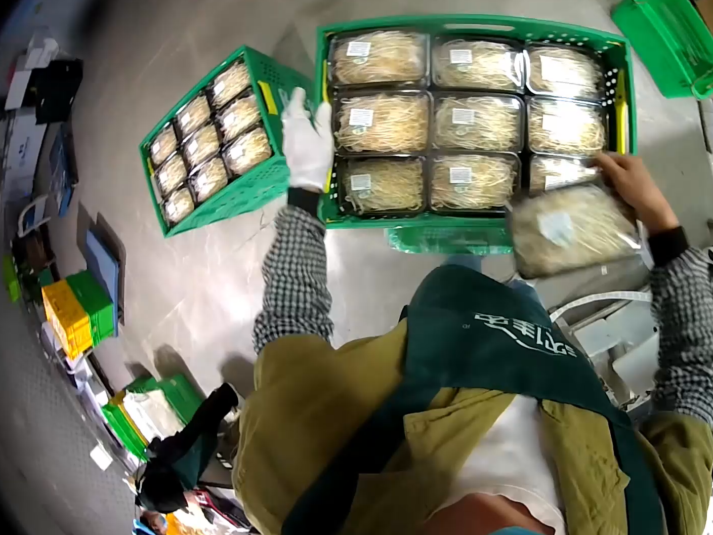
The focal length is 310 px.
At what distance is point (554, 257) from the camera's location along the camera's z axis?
13.21 inches

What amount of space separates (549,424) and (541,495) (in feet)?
0.224

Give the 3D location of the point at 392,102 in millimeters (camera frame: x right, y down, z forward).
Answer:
(52, -289, 494)

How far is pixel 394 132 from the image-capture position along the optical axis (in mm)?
506

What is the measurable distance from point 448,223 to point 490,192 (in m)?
0.105

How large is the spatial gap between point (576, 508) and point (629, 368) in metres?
1.125

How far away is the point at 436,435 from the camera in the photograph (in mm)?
184

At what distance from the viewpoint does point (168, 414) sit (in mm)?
1832

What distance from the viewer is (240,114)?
80.8 cm

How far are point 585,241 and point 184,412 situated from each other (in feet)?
8.698

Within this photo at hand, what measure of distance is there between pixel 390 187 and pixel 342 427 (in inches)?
18.77

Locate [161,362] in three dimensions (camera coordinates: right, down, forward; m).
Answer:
(-1.478, 0.678, 1.908)

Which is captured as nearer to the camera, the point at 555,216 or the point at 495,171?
the point at 555,216

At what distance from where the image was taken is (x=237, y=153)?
0.848 meters

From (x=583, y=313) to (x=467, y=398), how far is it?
1.531 meters

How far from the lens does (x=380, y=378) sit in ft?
0.845

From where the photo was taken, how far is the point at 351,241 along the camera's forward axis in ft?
4.998

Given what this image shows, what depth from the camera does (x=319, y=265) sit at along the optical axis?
440mm

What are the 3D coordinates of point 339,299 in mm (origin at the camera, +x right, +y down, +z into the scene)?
(-86, 158, 1574)
